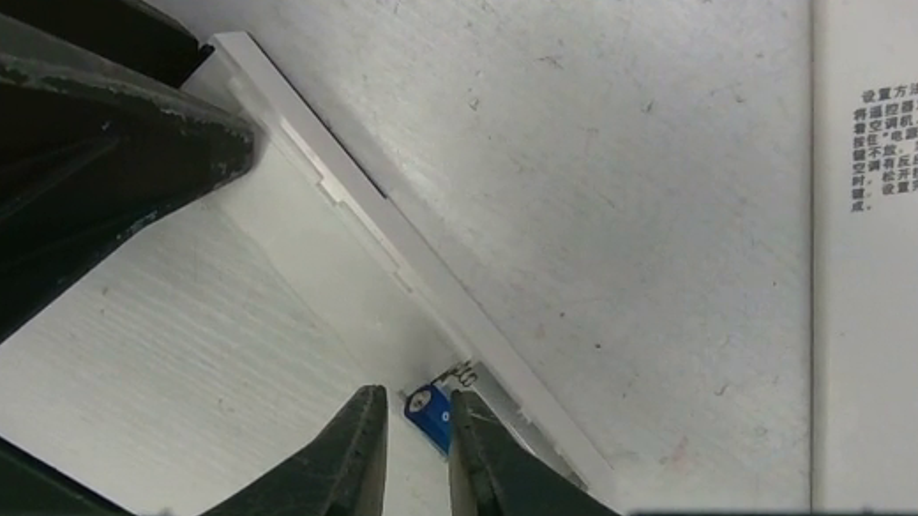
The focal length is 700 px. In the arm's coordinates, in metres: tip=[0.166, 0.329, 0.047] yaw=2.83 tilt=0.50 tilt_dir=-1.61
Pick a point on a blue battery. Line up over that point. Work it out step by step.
Blue battery: at (426, 405)
Spot straight below the gripper: (429, 356)
Offset right in the picture ~ 0.001 m
Offset up in the picture ~ -0.008 m
Picture right, in the arm's axes = (cos(yaw), sin(yaw)) = (cos(2.83), sin(2.83)) = (-0.952, 0.307)
Picture up, in the arm's axes = (-sin(yaw), cos(yaw)) = (-0.307, -0.952)
Move = offset right * picture right + offset up * picture up = 0.001 * (-0.952, 0.307) + (-0.008) * (-0.307, -0.952) = (0.002, 0.008) m
New position = tip + move = (0.166, 0.329) + (0.002, 0.008) = (0.168, 0.337) m
Distance to move = sqrt(0.002**2 + 0.008**2) = 0.008 m
Already lined up (within 0.02 m)? 0.008 < 0.02, so yes
